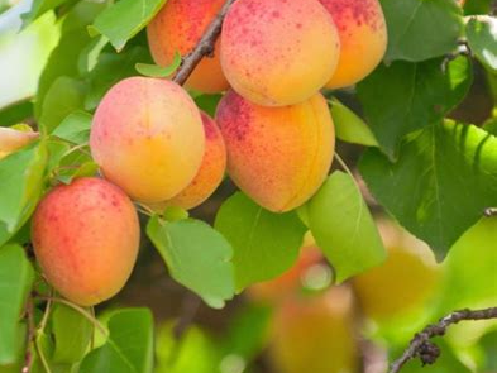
The background apricot at pixel (86, 239) — how wide is it in reality?
The breadth of the background apricot at pixel (86, 239) is about 0.047 m.
Find the distance between the background apricot at pixel (86, 239) and the camera.
The depth of the background apricot at pixel (86, 239) is 0.678 m.
Measure the straight-line distance from the apricot cluster at pixel (242, 62) to the background apricot at pixel (86, 239).
The distance of the apricot cluster at pixel (242, 62) from the background apricot at pixel (86, 239) is about 0.092 m.
